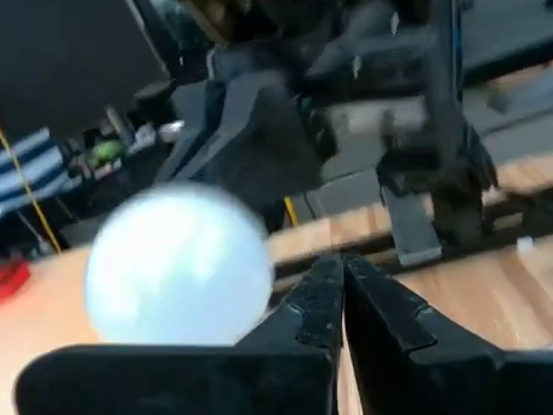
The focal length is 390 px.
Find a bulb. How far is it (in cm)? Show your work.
Position in the image: (180, 269)
Opposite edges: (87, 260), (271, 267)
Span in the image = sqrt((271 - 87)^2 + (267 - 260)^2) = 184 px
Actual span ≈ 6.0 cm
Depth = focal length * actual span / span in the image = 390 * 6.0 / 184 = 12.7 cm
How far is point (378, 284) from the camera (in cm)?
8.3
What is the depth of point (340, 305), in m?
0.076
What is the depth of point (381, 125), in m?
0.159
